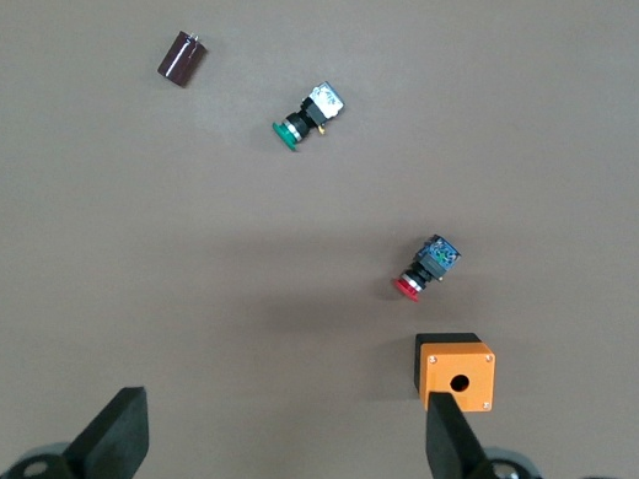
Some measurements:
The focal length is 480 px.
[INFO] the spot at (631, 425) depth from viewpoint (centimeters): 62.1
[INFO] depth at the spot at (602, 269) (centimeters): 58.0
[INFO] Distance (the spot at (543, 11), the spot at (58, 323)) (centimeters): 68.0
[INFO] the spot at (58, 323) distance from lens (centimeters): 58.7
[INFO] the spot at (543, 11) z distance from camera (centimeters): 52.1
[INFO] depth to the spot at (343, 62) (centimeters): 53.0
